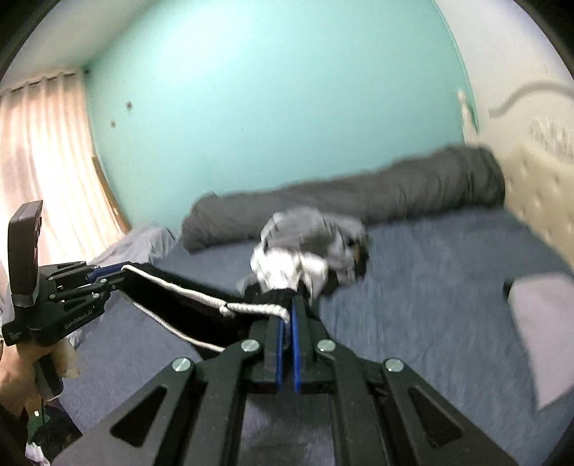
Tell me the distance between the camera and the spot at (149, 80). Approx. 1059 millimeters.
Tell me how far into the scene the spot at (155, 97) sits, measured from the camera. Approx. 1128 millimeters.
Along the viewing direction, how far away is the spot at (153, 88)? Approx. 1089 millimeters.
Do you think the spot at (339, 219) or the spot at (216, 270) is closer to the camera? The spot at (339, 219).
is the spot at (393, 345) behind the spot at (370, 79) depth-wise Nope.
Now find how far the spot at (339, 219) is from the spot at (149, 80). Approx. 1704 millimeters.
